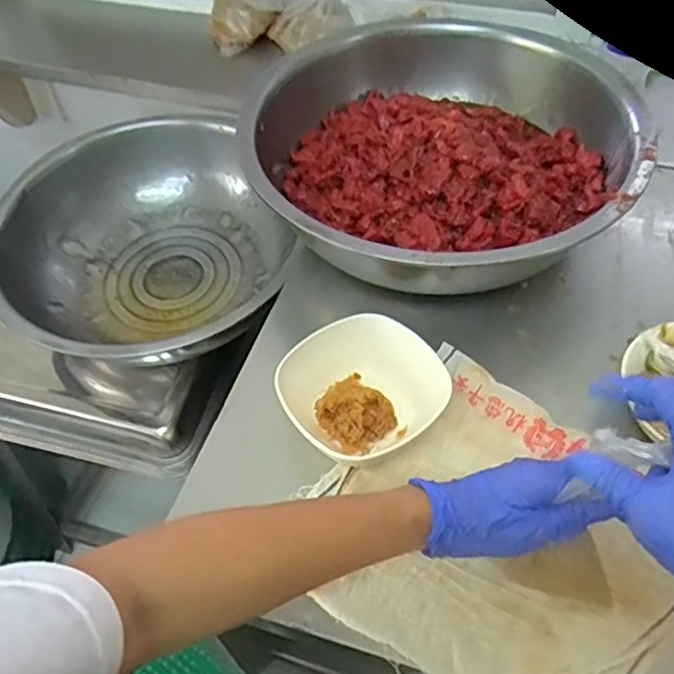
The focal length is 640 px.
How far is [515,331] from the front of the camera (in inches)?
25.30

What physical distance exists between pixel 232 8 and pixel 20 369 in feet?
1.94

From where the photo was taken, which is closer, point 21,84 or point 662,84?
point 662,84

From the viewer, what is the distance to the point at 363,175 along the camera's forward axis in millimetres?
680

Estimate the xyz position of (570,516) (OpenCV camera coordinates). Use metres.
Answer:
(0.155, 0.120, 0.424)

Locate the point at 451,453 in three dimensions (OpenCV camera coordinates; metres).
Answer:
(0.099, 0.101, 0.553)

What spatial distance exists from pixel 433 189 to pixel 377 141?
0.303 feet

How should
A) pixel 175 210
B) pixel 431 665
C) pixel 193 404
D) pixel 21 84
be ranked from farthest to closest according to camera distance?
pixel 21 84, pixel 175 210, pixel 193 404, pixel 431 665

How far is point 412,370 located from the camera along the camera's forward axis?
1.918 ft

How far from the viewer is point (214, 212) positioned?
966 millimetres

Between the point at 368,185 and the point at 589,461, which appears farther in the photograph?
the point at 368,185

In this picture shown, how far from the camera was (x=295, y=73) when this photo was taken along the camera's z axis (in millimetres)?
725

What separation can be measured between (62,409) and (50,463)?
0.73 m

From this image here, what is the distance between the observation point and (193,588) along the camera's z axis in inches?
14.09

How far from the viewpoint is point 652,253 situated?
690 millimetres

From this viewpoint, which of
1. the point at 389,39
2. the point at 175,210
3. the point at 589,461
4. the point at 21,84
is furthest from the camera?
the point at 21,84

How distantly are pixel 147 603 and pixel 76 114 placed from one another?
1.18m

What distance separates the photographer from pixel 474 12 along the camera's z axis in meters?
0.87

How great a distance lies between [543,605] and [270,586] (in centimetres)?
21.6

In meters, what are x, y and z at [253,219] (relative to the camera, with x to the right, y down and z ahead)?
(-0.124, -0.175, 0.951)

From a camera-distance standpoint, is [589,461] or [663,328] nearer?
[589,461]

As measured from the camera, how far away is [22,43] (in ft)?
3.77

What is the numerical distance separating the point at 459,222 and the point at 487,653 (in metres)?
0.39
